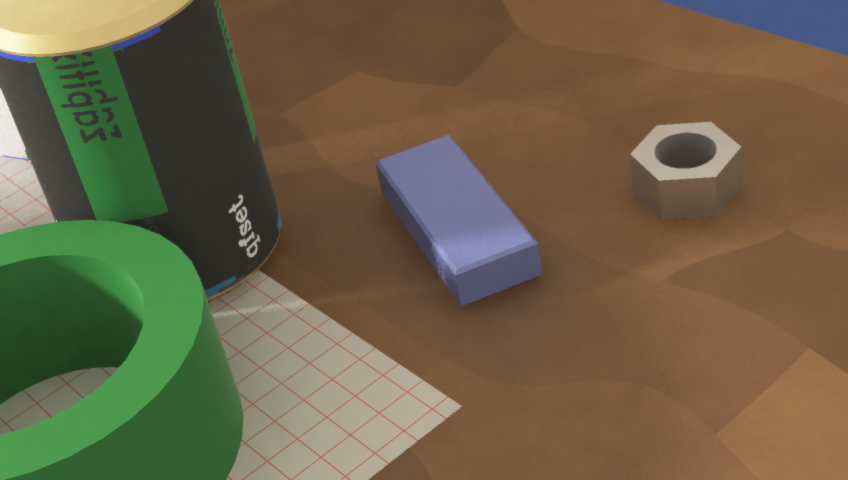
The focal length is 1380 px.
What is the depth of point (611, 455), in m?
0.389
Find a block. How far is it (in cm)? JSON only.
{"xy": [458, 220], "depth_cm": 45.8}
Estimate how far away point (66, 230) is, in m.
0.433
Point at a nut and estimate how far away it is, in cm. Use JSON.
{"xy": [690, 184], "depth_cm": 45.5}
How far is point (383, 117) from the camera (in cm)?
54.3
